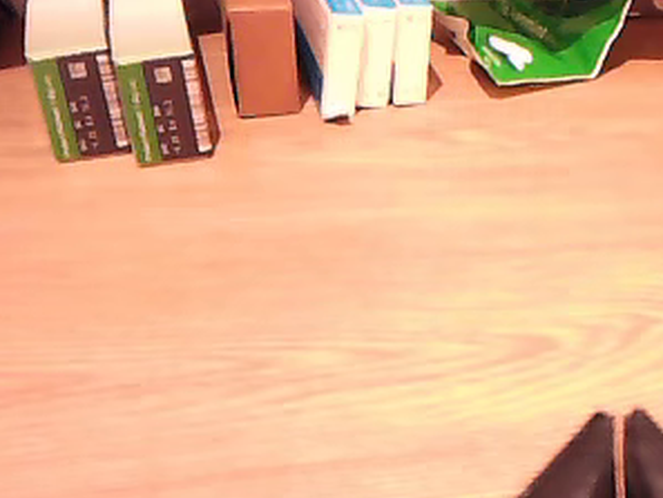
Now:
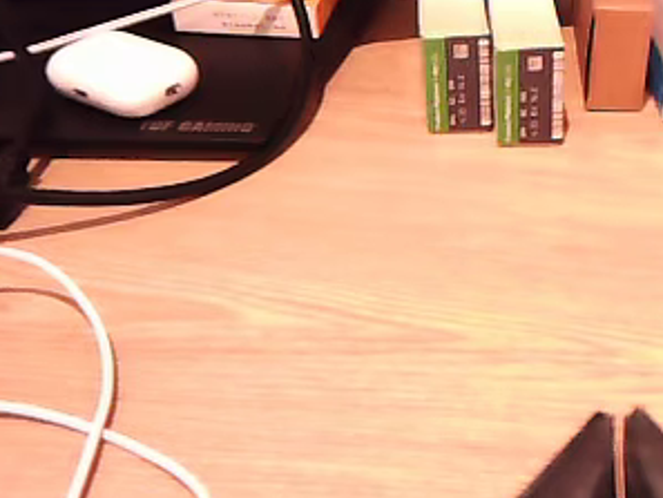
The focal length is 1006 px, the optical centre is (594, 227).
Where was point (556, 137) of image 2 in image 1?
[204, 149]
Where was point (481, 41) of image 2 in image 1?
[98, 57]
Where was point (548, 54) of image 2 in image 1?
[176, 64]
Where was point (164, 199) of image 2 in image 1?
out of view
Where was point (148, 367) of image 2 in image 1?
out of view
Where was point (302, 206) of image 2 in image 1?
out of view
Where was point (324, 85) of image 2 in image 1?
out of view
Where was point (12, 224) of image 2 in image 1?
out of view
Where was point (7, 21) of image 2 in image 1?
out of view
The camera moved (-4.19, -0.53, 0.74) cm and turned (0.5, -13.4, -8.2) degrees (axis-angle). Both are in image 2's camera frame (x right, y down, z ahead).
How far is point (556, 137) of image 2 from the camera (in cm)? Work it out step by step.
Same point in image 1: (204, 149)
Lens distortion: small
Without the rotation = (204, 149) rotated by (-0.5, 13.4, 8.2) degrees = (469, 127)
Parallax in x = 469 − 556 = -87 px
Pixels from centre = 469 − 594 = -125 px
Depth = (focal length × move right − pixels from centre × move ahead) ÷ parallax = (1006 × (-4.19) − (-125) × 0.74) ÷ (-87) = (-4215.14 − (-92.5)) ÷ (-87) = -4122.64 ÷ (-87) = 47.4 cm
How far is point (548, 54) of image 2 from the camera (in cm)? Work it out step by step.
Same point in image 1: (176, 64)
Lens distortion: small
Without the rotation = (176, 64) rotated by (-0.5, 13.4, 8.2) degrees = (456, 45)
Parallax in x = 456 − 548 = -92 px
Pixels from centre = 456 − 594 = -138 px
Depth = (focal length × move right − pixels from centre × move ahead) ÷ parallax = (1006 × (-4.19) − (-138) × 0.74) ÷ (-92) = (-4215.14 − (-102.12)) ÷ (-92) = -4113.02 ÷ (-92) = 44.7 cm
